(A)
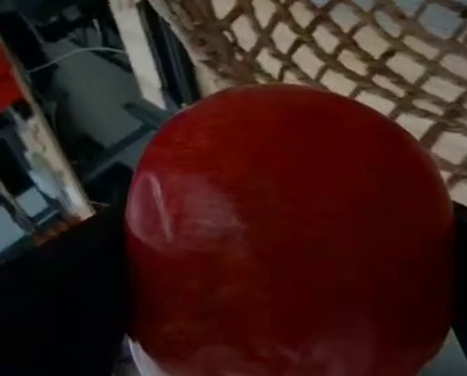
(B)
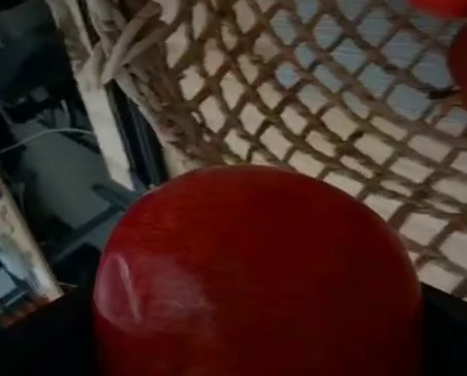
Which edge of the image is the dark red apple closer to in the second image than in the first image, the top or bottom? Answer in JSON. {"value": "bottom"}
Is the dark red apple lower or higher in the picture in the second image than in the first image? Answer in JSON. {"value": "lower"}
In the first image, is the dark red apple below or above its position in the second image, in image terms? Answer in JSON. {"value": "above"}
